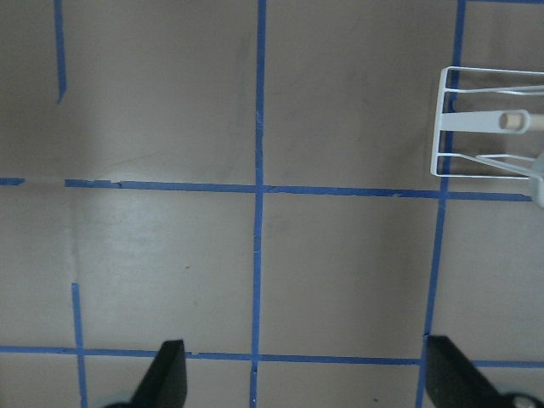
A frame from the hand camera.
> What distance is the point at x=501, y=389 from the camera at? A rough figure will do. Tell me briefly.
The point at x=501, y=389 lies at roughly 57cm from the camera.
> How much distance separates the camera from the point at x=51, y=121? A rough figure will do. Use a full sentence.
The picture puts the point at x=51, y=121 at a depth of 50cm.
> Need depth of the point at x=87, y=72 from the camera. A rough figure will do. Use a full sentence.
Looking through the camera, the point at x=87, y=72 is about 49cm away.
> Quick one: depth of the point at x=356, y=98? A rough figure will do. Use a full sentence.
The picture puts the point at x=356, y=98 at a depth of 49cm.
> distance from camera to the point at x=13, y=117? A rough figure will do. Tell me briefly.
The depth at the point at x=13, y=117 is 50cm.
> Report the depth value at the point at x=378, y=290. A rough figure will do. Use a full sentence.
Seen from the camera, the point at x=378, y=290 lies at a depth of 54cm.
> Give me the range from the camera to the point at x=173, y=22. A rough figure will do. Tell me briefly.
The point at x=173, y=22 is at a depth of 47cm.
